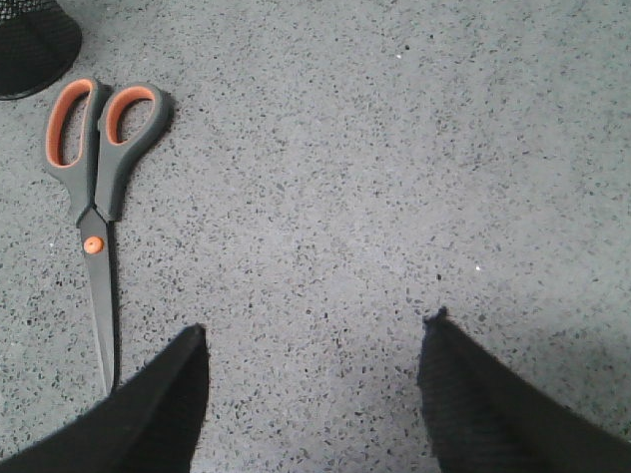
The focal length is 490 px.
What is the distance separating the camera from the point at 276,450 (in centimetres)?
22.2

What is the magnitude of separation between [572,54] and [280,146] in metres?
0.180

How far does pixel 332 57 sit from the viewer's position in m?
0.313

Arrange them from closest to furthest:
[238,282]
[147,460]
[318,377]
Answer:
[147,460]
[318,377]
[238,282]

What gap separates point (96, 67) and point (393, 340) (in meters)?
0.273

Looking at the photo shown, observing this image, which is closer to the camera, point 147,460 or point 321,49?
point 147,460

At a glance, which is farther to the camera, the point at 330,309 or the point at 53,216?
the point at 53,216

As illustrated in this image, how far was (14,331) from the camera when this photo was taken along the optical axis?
0.874 ft

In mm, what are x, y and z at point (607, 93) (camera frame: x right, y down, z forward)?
(163, -80, 272)

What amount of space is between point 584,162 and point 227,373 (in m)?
0.212

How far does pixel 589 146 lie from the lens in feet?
0.853

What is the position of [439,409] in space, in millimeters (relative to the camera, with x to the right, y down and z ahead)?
(26, 36, 103)

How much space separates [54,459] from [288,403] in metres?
0.172

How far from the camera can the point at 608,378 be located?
214 millimetres

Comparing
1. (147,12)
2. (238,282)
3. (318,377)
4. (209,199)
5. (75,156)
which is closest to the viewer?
(318,377)

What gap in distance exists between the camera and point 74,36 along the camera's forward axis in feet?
1.143

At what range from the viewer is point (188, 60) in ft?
1.084

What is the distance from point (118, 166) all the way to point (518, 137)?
0.229m

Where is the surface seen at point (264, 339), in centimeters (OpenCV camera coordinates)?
(-2.5, 5.1, 24.3)

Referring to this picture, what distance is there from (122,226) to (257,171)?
8.4cm

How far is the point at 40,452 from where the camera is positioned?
0.068m

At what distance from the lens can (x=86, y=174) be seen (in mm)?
289

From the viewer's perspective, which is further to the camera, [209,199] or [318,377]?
[209,199]
